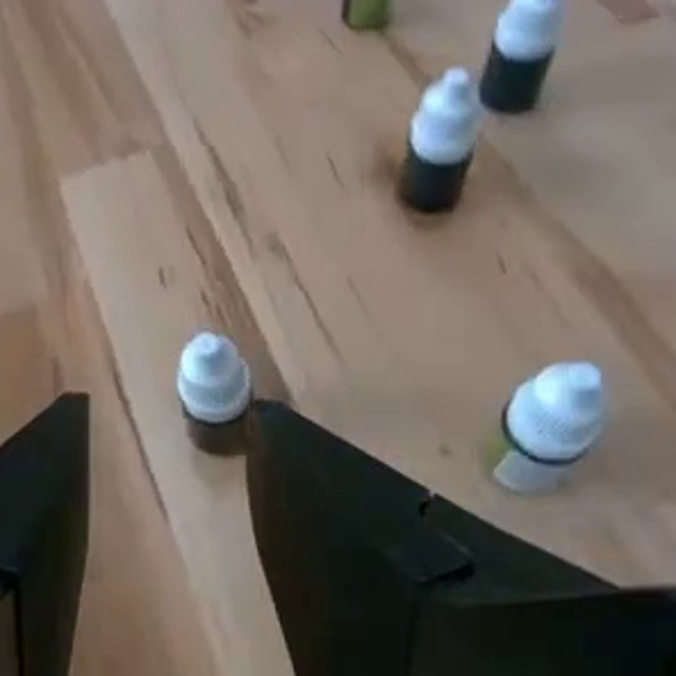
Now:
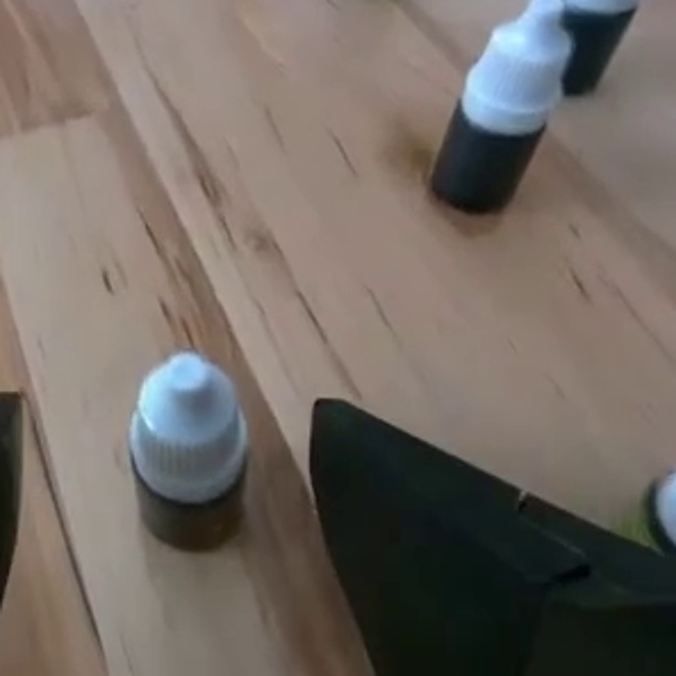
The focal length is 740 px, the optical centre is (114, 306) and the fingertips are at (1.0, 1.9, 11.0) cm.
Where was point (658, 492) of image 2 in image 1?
[507, 412]
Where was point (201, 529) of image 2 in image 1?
[224, 441]
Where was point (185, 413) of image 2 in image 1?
[208, 369]
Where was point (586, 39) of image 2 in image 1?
[518, 78]
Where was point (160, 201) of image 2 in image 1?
[199, 217]
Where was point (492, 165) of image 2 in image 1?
[437, 182]
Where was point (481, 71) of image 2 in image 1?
[419, 121]
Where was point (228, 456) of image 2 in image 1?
[237, 394]
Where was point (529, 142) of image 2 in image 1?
[461, 167]
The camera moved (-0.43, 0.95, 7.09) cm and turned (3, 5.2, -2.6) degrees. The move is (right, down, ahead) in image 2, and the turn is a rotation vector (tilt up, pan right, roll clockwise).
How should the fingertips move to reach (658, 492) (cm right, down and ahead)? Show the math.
Match in image 1: (507, 412)
Lens distortion: small
With the camera's turn undone = (507, 412) rotated by (-3, -5.2, 2.6) degrees = (422, 462)
Parallax in x = 422 − 658 = -236 px
Pixels from centre = 422 − 114 = 308 px
Depth = (focal length × move right − pixels from centre × move ahead) / parallax = (740 × (-0.43) − 308 × 7.09) / (-236) = (-318.2 − 2183.72) / (-236) = -2501.92 / (-236) = 10.6 cm
Right of the camera = (x − centre x) × depth / focal length = (658 − 114) × 10.6 / 740 = 7.8 cm
Down from the camera = (y − centre y) × depth / focal length = (492 − 306) × 10.6 / 740 = 2.7 cm
Offset = (right, down, depth) − fingertips = (7.8, 2.7, 10.6) − (1.0, 1.9, 11.0) = (6.8, 0.8, -0.4) cm
Is that point where the fingertips would close? no
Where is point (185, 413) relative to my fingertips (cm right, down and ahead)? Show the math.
Match in image 1: (208, 369)
Lens distortion: small
With the camera's turn undone = (208, 369) rotated by (-3, -5.2, 2.6) degrees = (137, 410)
Parallax in x = 137 − 185 = -48 px
Pixels from centre = 137 − 114 = 23 px
Depth = (focal length × move right − pixels from centre × move ahead) / parallax = (740 × (-0.43) − 23 × 7.09) / (-48) = (-318.2 − 163.07) / (-48) = -481.27 / (-48) = 10.0 cm
Right of the camera = (x − centre x) × depth / focal length = (185 − 114) × 10.0 / 740 = 1.0 cm
Down from the camera = (y − centre y) × depth / focal length = (413 − 306) × 10.0 / 740 = 1.4 cm
Offset = (right, down, depth) − fingertips = (1.0, 1.4, 10.0) − (1.0, 1.9, 11.0) = (0.0, -0.5, -1.0) cm
Is that point where the fingertips would close? yes
